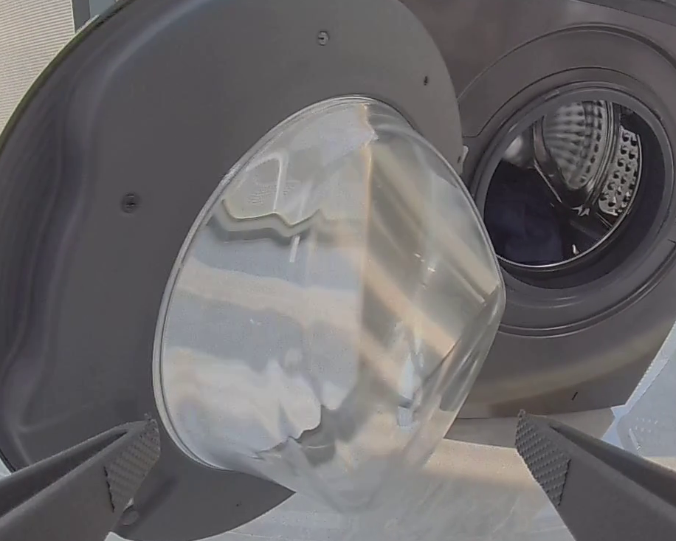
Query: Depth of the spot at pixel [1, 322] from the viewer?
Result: About 12.1 cm
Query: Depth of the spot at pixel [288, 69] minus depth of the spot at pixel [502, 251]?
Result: About -47.2 cm
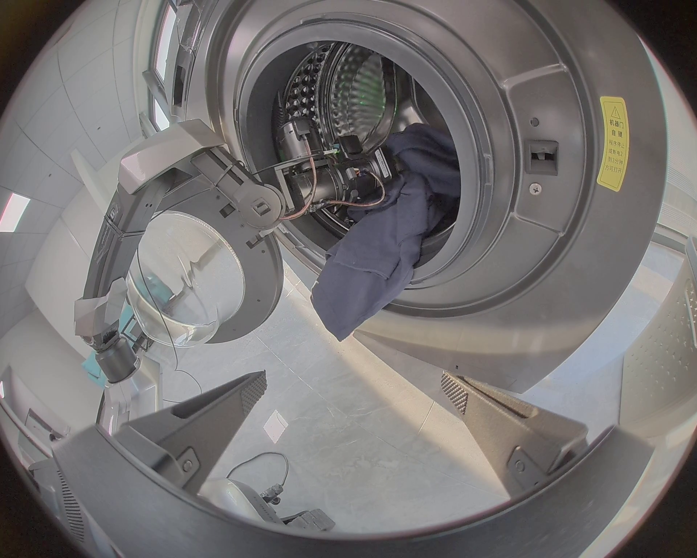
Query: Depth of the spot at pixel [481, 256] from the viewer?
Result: About 15.1 cm
